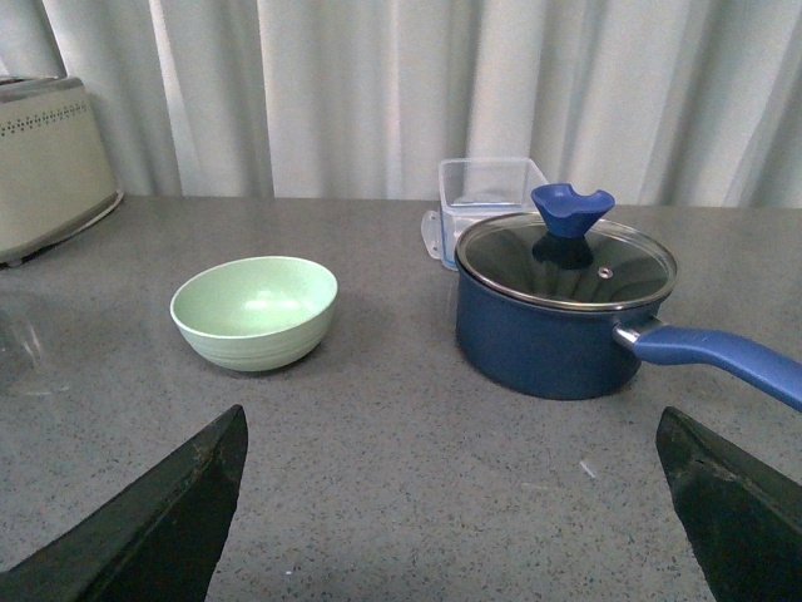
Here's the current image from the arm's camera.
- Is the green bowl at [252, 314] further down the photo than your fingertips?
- no
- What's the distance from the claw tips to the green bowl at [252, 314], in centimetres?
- 39.4 centimetres
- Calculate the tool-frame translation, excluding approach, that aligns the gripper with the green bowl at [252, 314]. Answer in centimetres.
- 14.8 centimetres to the left, 16.9 centimetres down
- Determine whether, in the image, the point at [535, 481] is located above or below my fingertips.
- below
